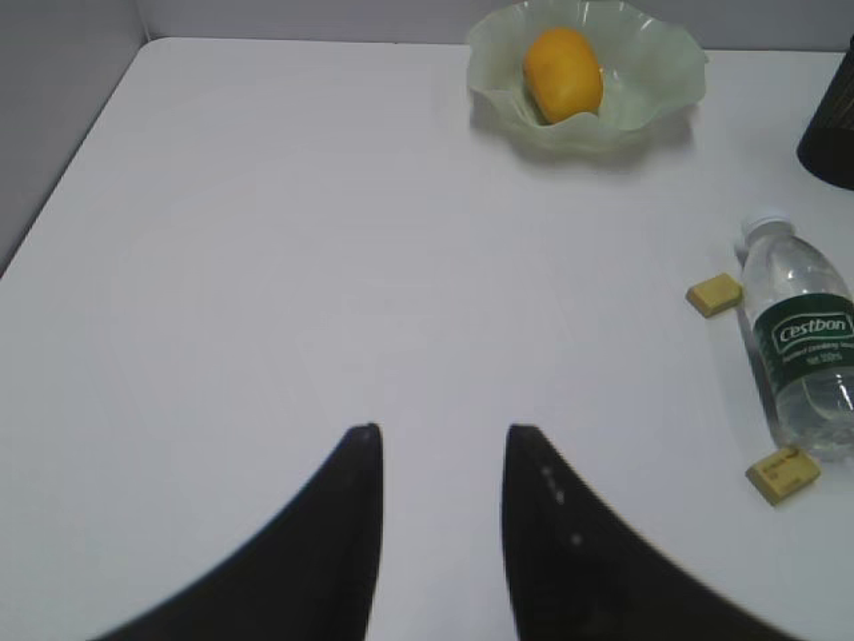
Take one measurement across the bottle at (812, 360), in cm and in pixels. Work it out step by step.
Actual size ≈ 16.1 cm
Endpoints: (775, 214), (837, 458)
Size in the image = √((837 − 775)² + (458 − 214)²) = 252 px
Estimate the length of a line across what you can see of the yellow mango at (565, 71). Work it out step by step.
Actual size ≈ 6.5 cm
Endpoints: (525, 82), (598, 64)
Size in the image = √((598 − 525)² + (82 − 64)²) = 75 px
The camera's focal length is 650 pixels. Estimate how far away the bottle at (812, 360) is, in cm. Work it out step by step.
Depth = focal length × actual size ÷ size in the image = 650 × 16.1 ÷ 252 = 41.5 cm
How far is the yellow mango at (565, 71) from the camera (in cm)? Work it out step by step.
Depth = focal length × actual size ÷ size in the image = 650 × 6.5 ÷ 75 = 56.3 cm
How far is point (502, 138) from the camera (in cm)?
57.7
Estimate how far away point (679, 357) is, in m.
0.424
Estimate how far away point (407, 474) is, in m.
0.369
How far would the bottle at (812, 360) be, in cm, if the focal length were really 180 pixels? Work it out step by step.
Depth = focal length × actual size ÷ size in the image = 180 × 16.1 ÷ 252 = 11.5 cm
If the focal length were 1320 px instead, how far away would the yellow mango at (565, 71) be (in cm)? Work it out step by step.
Depth = focal length × actual size ÷ size in the image = 1320 × 6.5 ÷ 75 = 114.4 cm
